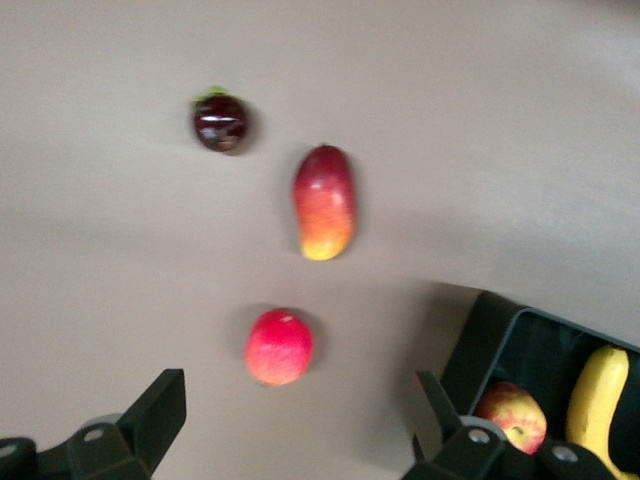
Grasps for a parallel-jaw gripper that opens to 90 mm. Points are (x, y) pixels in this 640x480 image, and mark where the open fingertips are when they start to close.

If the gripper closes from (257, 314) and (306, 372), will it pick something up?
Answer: Yes

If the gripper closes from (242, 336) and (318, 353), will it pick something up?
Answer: Yes

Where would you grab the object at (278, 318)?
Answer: [[241, 334], [318, 357]]

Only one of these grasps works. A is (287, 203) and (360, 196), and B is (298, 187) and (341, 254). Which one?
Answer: A

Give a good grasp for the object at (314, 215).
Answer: [[285, 209], [364, 197]]

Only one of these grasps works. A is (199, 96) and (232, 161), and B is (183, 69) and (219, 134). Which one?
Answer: A

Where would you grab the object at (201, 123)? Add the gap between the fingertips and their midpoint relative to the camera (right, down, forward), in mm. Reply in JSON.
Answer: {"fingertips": [[206, 158], [242, 92]], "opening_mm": 81, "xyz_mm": [-108, -128, 421]}

